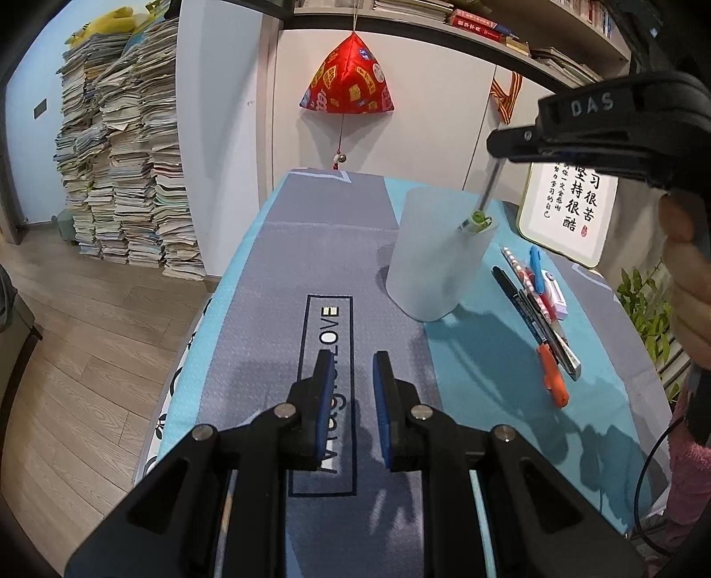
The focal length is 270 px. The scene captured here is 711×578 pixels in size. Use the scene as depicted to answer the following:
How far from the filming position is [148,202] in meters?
0.726

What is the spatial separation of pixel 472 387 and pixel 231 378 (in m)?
0.177

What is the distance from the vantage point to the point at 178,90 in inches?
16.53

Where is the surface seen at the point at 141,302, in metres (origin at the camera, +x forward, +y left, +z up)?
(0.794, 0.814, -0.046)

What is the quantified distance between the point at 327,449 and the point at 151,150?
37.32 inches

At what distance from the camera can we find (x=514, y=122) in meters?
0.515

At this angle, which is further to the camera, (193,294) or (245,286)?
(193,294)

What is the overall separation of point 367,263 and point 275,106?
1.748 feet

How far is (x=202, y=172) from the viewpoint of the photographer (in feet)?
1.925

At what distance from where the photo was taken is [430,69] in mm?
455

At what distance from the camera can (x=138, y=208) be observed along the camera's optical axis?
0.738 m

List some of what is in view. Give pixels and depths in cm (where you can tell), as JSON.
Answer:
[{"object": "frosted cup", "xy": [433, 266], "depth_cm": 19.2}, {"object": "clear pen", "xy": [485, 194]}, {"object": "desk", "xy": [276, 276], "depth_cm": 24.5}]

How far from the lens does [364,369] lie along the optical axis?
19.0 centimetres

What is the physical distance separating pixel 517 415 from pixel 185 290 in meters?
1.047

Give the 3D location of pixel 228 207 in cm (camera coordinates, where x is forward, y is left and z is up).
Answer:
(66.7, 35.5, 22.7)

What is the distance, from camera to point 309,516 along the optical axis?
11.1 centimetres

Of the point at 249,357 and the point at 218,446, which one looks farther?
the point at 249,357

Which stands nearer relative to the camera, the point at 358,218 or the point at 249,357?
the point at 249,357
